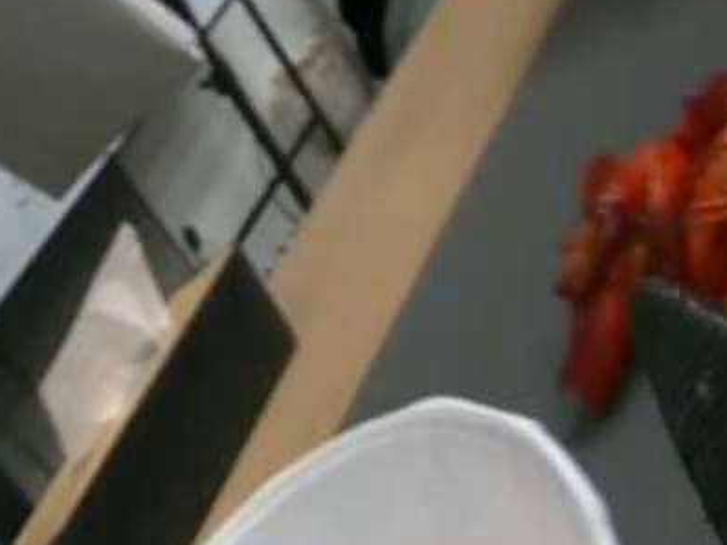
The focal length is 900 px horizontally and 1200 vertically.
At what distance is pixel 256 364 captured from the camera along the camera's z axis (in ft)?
2.325

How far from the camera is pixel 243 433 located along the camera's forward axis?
27.21 inches

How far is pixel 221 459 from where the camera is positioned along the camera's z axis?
0.672 meters

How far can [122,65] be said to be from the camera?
1.015 meters

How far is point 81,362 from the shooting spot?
2.019 feet

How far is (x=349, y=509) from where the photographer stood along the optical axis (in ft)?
1.049

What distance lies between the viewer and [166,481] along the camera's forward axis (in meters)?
0.633

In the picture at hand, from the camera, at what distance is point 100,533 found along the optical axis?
58.7 cm

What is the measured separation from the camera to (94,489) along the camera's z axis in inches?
22.67
